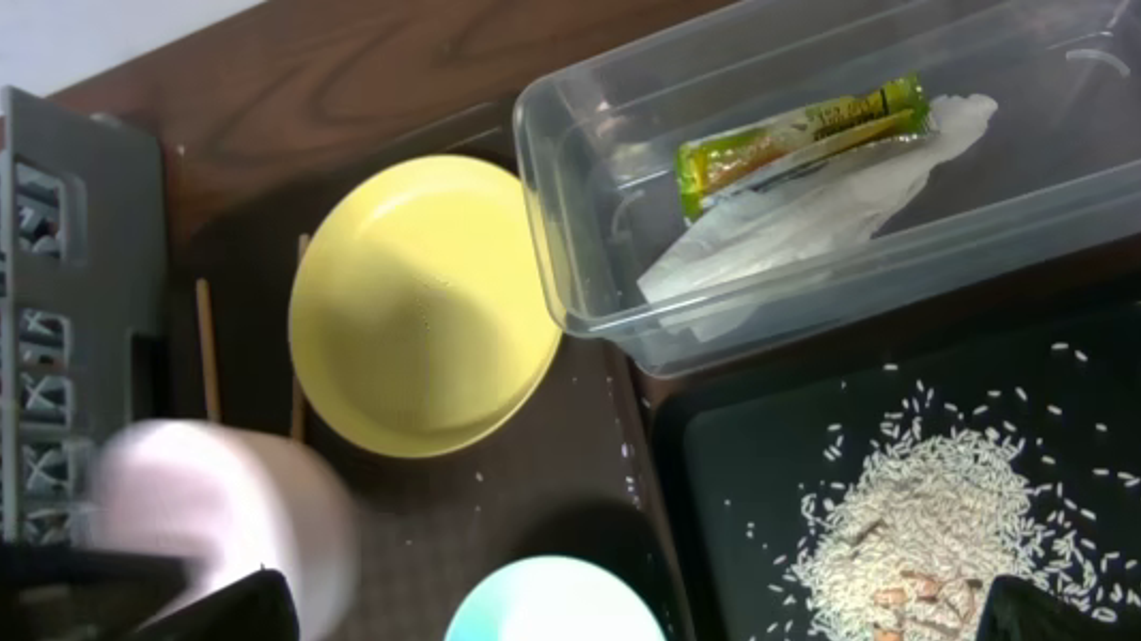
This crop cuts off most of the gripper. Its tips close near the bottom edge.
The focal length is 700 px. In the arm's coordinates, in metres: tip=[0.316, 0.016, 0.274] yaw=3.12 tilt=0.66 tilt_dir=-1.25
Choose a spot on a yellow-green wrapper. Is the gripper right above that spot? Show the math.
Yellow-green wrapper: at (793, 133)
Where the gripper would land: (765, 549)
Offset right in the picture ≈ 0.022 m
Offset up in the picture ≈ 0.217 m
Picture right, in the arm's axes = (cos(yaw), sin(yaw)) = (cos(3.12), sin(3.12)) = (-1.000, 0.022)
Picture up, in the arm's axes = (-sin(yaw), cos(yaw)) = (-0.022, -1.000)
Move = offset right · picture right + offset up · picture up = 0.022 · (-1.000, 0.022) + 0.217 · (-0.022, -1.000) = (-0.027, -0.217) m
Goal = tip + move = (0.316, 0.016) + (-0.027, -0.217) = (0.289, -0.201) m
Length of the move = √((-0.027)² + (-0.217)²) = 0.219 m
Lined up (within 0.02 m)? 0.219 ≥ 0.02, so no
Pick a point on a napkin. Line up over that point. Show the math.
Napkin: at (806, 204)
Where the gripper would land: (765, 549)
Offset right in the picture ≈ 0.027 m
Offset up in the picture ≈ 0.176 m
Picture right, in the arm's axes = (cos(yaw), sin(yaw)) = (cos(3.12), sin(3.12)) = (-1.000, 0.022)
Picture up, in the arm's axes = (-sin(yaw), cos(yaw)) = (-0.022, -1.000)
Move = offset right · picture right + offset up · picture up = 0.027 · (-1.000, 0.022) + 0.176 · (-0.022, -1.000) = (-0.031, -0.175) m
Goal = tip + move = (0.316, 0.016) + (-0.031, -0.175) = (0.285, -0.159) m
Length of the move = √((-0.031)² + (-0.175)²) = 0.178 m
Lined up before the move (within 0.02 m)? 0.178 ≥ 0.02, so no
